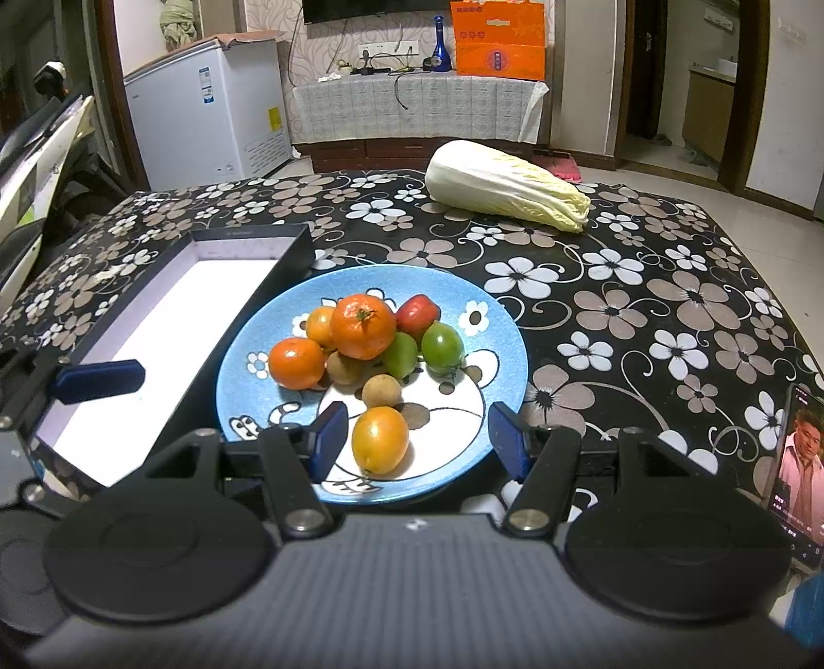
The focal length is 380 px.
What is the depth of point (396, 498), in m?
0.174
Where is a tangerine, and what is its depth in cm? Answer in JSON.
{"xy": [362, 324], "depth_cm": 23.0}
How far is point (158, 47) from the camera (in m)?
1.576
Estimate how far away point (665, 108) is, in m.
2.463
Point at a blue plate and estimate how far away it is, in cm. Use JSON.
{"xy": [495, 319], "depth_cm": 27.2}
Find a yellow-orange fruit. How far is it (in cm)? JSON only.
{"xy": [380, 438], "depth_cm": 19.9}
